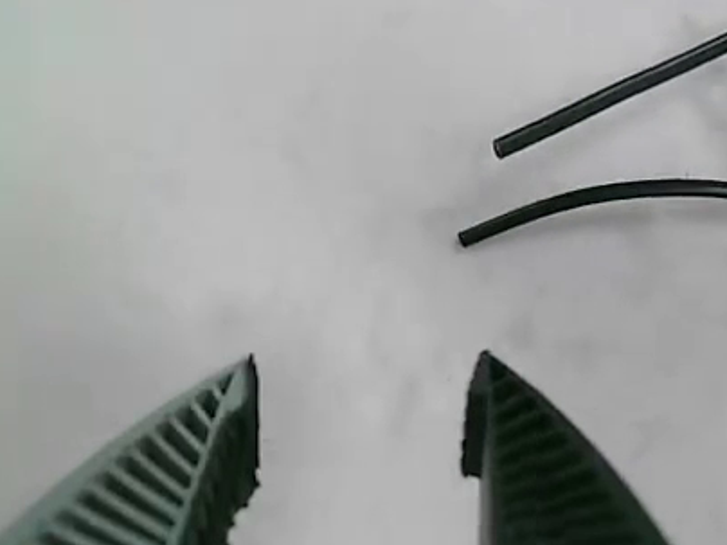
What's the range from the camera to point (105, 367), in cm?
19.5 cm.

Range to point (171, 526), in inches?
3.8 in.

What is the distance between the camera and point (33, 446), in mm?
189 mm.

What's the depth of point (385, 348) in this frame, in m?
0.194 m.

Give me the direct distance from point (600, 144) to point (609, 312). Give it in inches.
1.7 in.

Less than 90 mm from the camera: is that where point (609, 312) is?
No.

